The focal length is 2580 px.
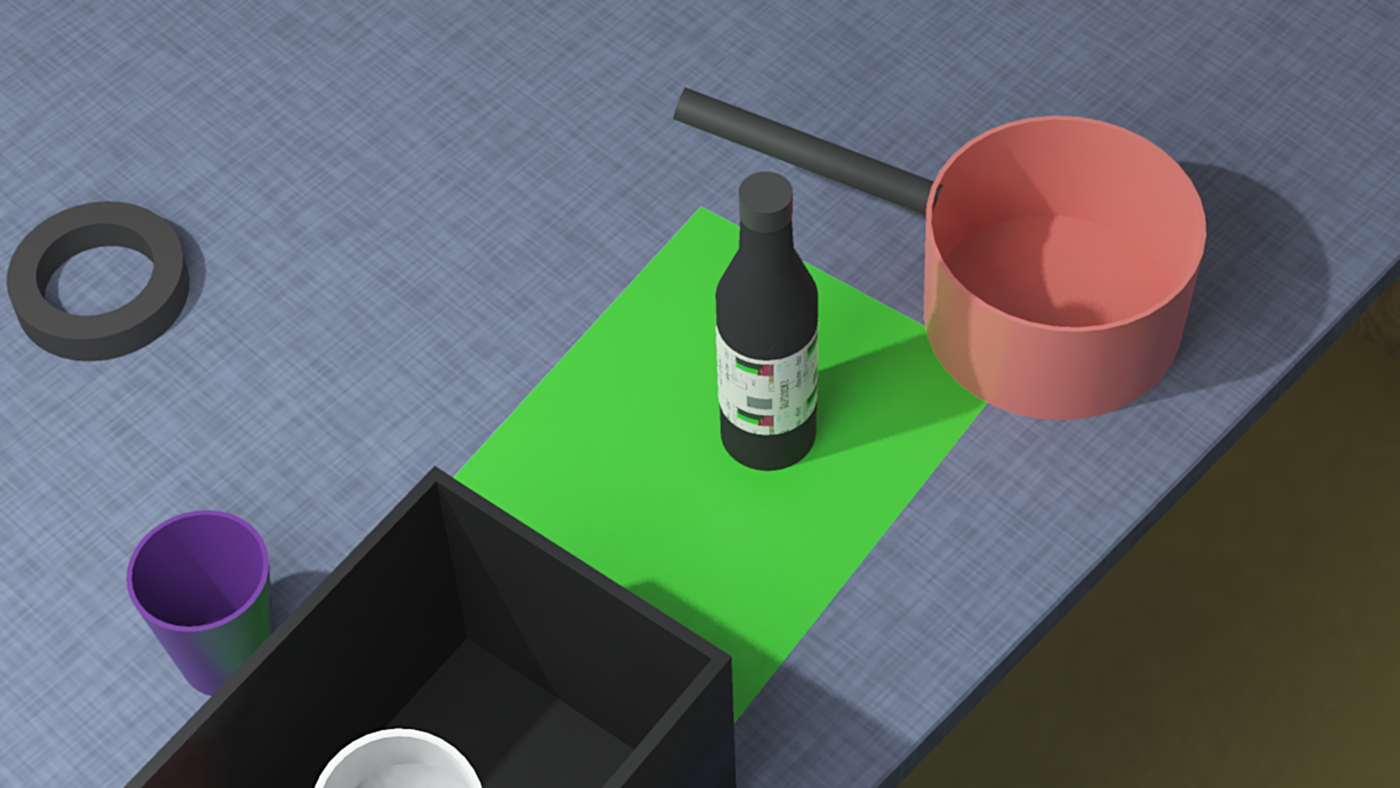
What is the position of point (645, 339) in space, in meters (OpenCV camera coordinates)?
(-0.035, -0.035, 1.650)

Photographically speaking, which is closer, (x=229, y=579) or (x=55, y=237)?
(x=229, y=579)

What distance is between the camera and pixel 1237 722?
2.177 meters

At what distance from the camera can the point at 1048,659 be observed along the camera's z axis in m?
2.217

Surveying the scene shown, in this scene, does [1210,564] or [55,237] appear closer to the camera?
[55,237]

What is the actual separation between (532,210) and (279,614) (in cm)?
33.9

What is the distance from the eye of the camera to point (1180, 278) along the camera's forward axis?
5.364 ft

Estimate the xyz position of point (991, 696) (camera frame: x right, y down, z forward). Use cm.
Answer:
(24.8, 25.8, 219.8)

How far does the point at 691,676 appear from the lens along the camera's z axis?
135.0cm

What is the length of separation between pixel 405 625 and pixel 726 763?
0.648 ft

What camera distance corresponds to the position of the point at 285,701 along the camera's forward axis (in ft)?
4.489

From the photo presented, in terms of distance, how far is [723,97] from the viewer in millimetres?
1770

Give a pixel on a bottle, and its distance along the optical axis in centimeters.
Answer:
(767,334), 147.6 centimeters

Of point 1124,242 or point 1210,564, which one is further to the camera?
point 1210,564

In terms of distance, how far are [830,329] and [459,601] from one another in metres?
0.319

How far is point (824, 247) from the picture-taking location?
5.547 feet

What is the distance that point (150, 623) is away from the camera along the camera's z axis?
143.2 cm

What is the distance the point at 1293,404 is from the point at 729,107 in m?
0.944
